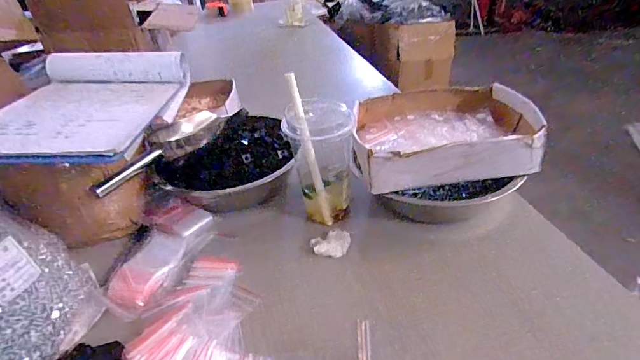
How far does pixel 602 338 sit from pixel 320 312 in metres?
0.30

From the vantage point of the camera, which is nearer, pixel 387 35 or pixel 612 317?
pixel 612 317

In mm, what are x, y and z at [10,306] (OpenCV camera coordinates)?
(-294, 120, 365)

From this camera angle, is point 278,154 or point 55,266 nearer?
point 55,266

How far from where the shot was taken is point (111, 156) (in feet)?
1.43

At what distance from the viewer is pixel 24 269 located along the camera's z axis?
1.239 ft

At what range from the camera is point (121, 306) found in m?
0.44

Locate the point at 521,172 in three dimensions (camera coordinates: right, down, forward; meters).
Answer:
(0.254, -0.010, 0.482)

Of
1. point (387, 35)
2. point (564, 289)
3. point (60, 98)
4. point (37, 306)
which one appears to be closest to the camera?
point (37, 306)

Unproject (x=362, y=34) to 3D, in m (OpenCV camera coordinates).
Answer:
(0.183, -0.619, 1.632)

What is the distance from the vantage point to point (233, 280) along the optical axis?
1.581 feet

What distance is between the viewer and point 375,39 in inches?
62.93

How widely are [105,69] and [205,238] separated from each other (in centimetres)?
34.2

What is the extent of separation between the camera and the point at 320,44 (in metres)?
1.45

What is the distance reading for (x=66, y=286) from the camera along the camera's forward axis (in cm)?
42.0

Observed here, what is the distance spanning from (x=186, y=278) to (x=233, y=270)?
0.06m

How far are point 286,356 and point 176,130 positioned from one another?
0.41 m

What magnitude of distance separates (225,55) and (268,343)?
1641 millimetres

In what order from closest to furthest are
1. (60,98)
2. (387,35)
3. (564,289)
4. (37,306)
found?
(37,306) < (564,289) < (60,98) < (387,35)

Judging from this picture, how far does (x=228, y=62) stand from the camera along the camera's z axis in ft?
5.98

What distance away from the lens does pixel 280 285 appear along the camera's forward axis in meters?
0.47

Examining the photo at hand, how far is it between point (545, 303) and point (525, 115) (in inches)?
9.66
